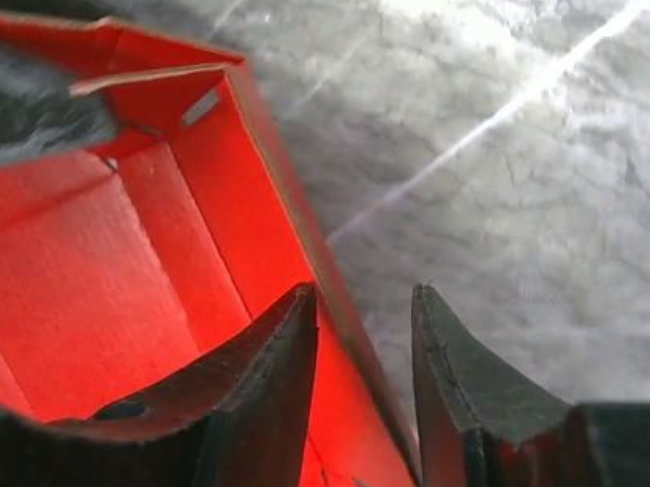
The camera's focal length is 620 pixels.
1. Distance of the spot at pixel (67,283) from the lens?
About 22.9cm.
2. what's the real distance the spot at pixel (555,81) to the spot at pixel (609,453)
About 15.9cm.
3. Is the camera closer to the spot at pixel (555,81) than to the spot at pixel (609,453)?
No.
